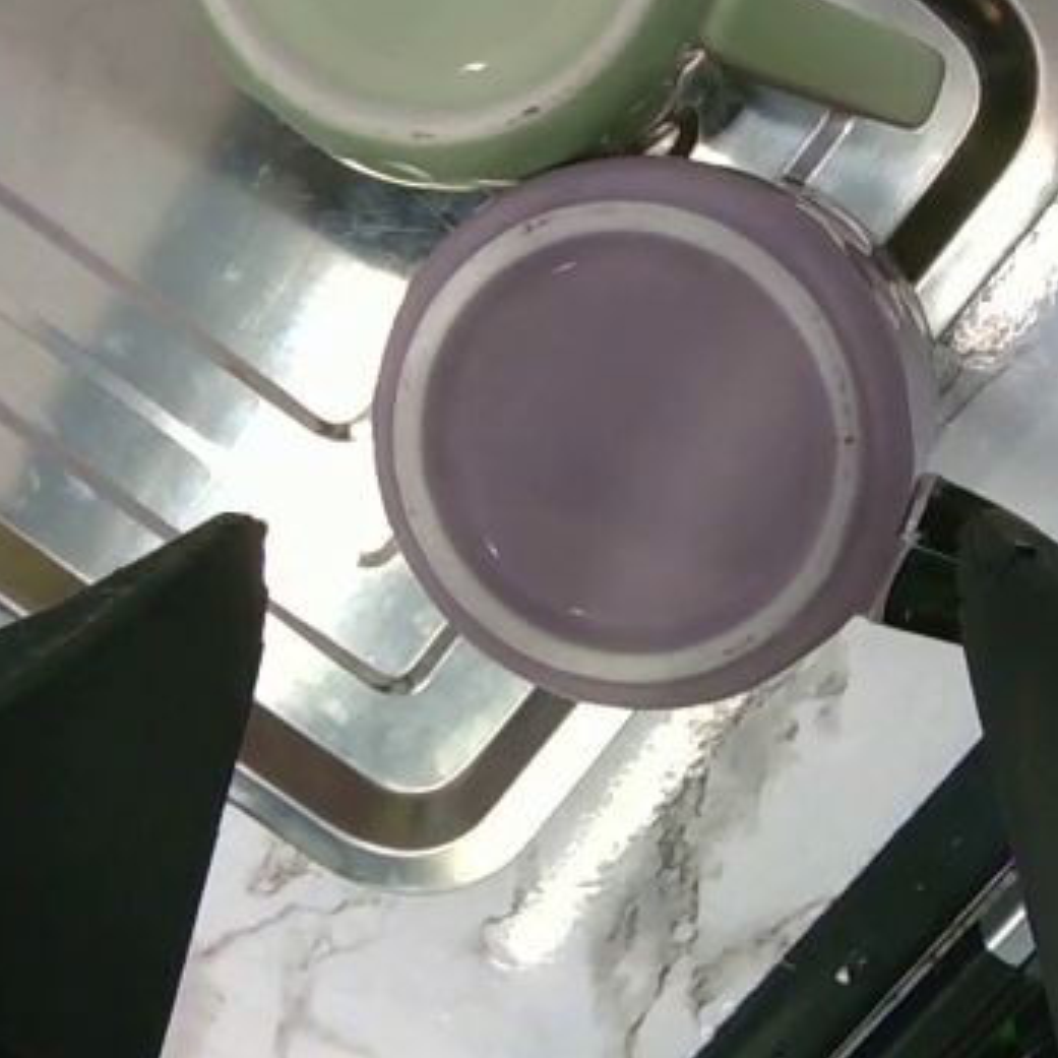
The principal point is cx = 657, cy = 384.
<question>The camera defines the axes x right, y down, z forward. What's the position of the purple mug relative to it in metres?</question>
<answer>[-0.001, 0.006, 0.173]</answer>
